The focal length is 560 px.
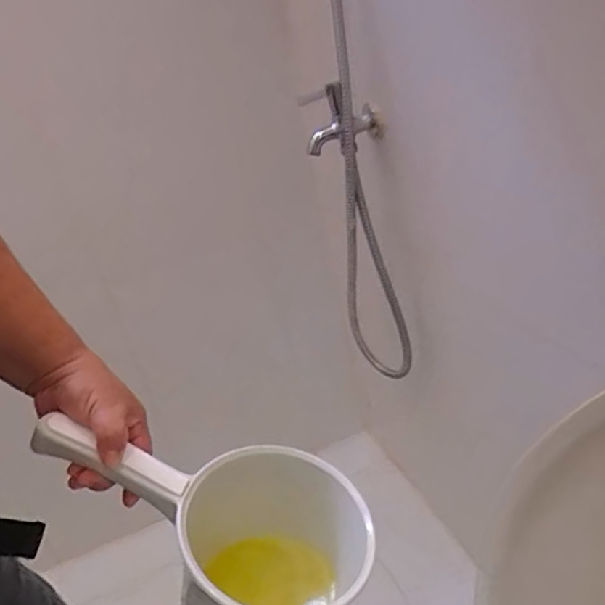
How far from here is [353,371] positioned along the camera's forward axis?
1.14 metres

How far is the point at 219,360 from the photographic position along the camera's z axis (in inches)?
50.01

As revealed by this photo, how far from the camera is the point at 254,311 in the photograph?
118.0 centimetres

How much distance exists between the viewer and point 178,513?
403 mm

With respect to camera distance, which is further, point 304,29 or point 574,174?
point 304,29

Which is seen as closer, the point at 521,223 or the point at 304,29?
the point at 521,223

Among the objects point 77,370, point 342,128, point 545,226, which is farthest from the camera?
point 342,128

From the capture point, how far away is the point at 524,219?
0.64 m

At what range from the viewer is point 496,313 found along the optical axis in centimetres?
84.5

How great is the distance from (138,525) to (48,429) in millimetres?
769

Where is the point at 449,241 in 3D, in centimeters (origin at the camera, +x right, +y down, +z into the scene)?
(20.7, -8.5, 79.5)

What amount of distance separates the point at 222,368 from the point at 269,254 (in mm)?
338

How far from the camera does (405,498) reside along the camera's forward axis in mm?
1121

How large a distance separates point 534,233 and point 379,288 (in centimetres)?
27.2

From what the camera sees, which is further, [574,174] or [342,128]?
[342,128]

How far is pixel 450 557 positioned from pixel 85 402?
0.81 m

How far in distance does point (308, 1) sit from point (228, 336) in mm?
688

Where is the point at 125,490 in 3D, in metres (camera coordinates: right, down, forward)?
(-0.134, 0.142, 0.426)

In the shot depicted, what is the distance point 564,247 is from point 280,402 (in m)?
0.77

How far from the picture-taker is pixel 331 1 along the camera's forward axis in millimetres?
730

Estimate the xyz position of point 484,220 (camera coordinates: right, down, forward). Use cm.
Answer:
(22.6, -10.2, 70.2)

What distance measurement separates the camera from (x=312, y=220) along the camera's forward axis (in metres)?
0.95

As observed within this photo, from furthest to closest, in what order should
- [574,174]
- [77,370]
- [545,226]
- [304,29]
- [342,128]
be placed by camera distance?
[304,29], [342,128], [545,226], [574,174], [77,370]
